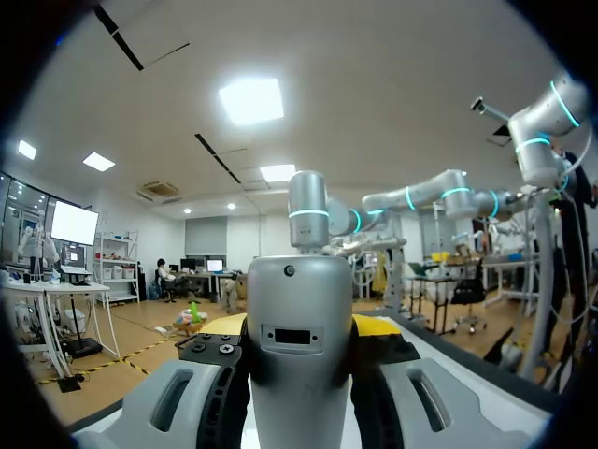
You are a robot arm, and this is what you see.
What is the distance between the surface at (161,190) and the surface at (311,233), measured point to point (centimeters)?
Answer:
Approximately 444cm.
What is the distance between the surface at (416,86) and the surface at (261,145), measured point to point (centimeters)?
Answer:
Approximately 216cm.
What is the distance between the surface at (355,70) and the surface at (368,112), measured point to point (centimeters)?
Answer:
Approximately 66cm.
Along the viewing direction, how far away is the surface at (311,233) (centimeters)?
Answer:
Approximately 46cm.
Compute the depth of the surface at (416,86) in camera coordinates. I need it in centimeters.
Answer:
Approximately 140cm.
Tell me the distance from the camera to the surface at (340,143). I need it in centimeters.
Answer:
Approximately 261cm.
